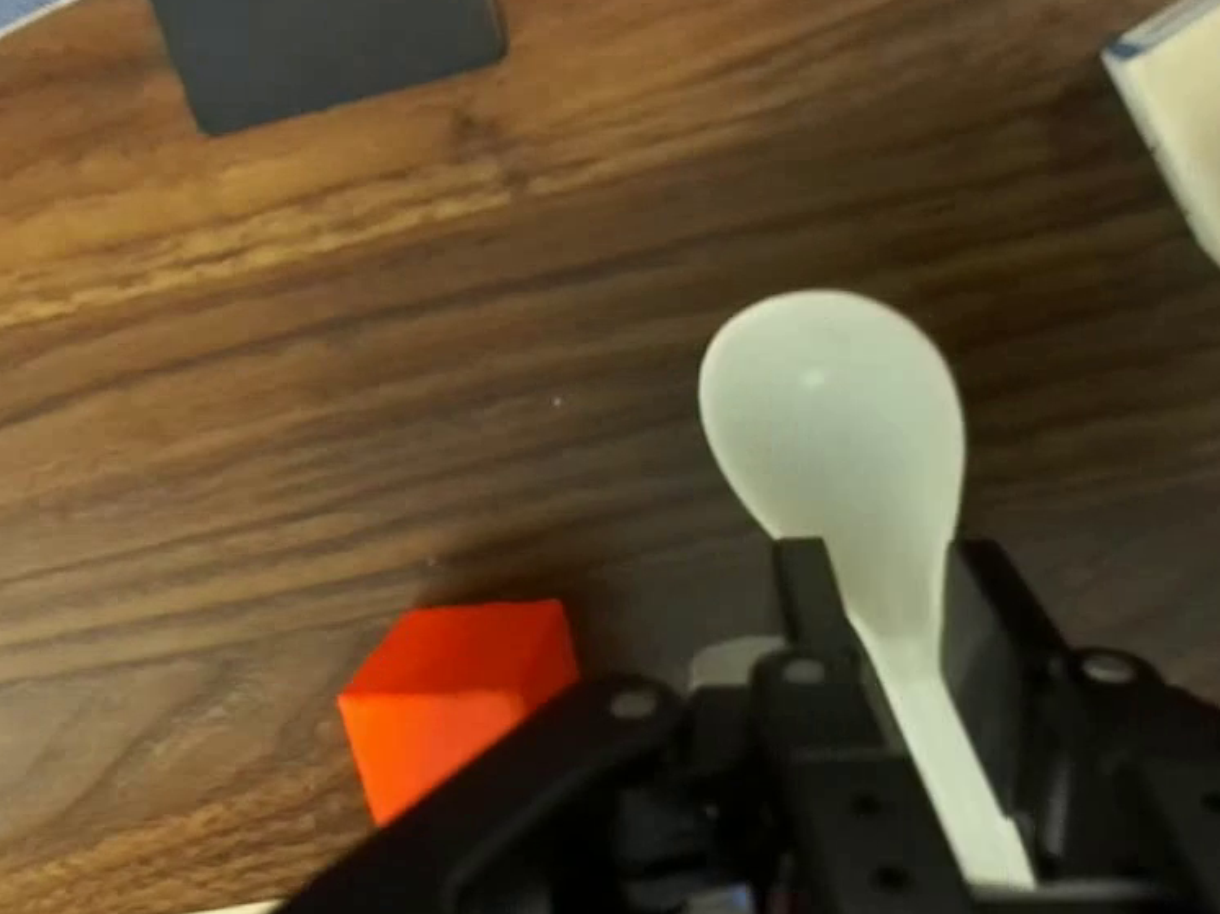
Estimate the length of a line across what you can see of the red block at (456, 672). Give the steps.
True size ≈ 3.9 cm
Edges: (350, 752), (555, 600)
Size in pixels = √((555 - 350)² + (752 - 600)²) = 255 px
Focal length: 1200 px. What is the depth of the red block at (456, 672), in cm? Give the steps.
Depth = focal length · true size / size in pixels = 1200 · 3.9 / 255 = 18.4 cm
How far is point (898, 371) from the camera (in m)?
0.17
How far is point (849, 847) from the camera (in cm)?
9.2
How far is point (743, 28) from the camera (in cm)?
16.3
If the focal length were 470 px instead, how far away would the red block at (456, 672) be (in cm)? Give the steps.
Depth = focal length · true size / size in pixels = 470 · 3.9 / 255 = 7.2 cm
